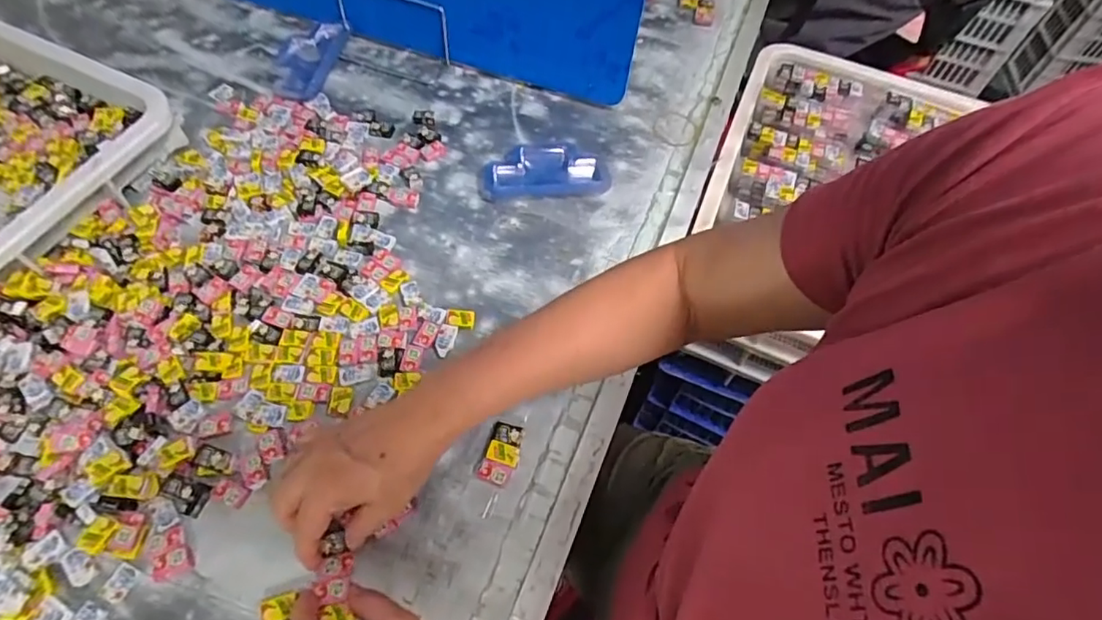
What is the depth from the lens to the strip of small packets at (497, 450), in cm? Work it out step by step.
Edge pixels: (513, 425), (491, 484)
Actual size parallel to the image plane ≈ 5.4 cm
Size in the image = √((513 - 491)² + (484 - 425)²) = 63 px
Focal length ≈ 580 px
Depth = focal length · actual size / size in the image = 580 · 5.4 / 63 = 49.7 cm
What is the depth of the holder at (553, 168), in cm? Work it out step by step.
Edge pixels: (481, 175), (607, 169)
Actual size parallel to the image plane ≈ 14.5 cm
Size in the image = √((607 - 481)² + (175 - 169)²) = 126 px
Depth = focal length · actual size / size in the image = 580 · 14.5 / 126 = 66.7 cm
